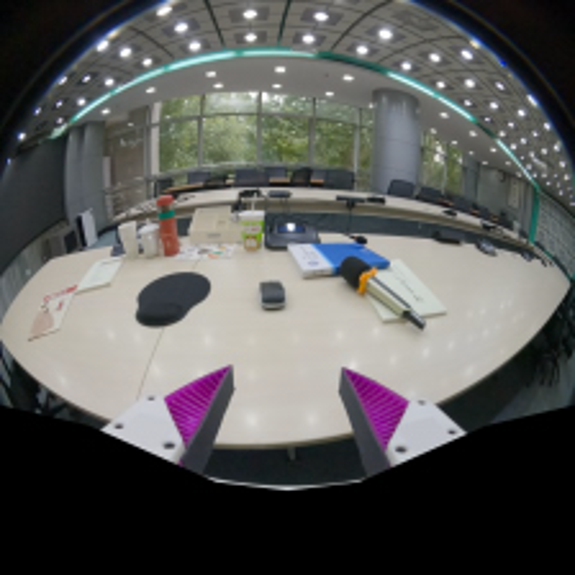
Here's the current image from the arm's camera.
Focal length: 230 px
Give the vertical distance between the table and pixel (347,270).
Its height is 0.050 m.
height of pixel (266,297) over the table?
It's 0.024 m up.
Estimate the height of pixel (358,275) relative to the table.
It's 0.051 m up.
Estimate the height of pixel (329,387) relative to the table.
Its height is 0.000 m.
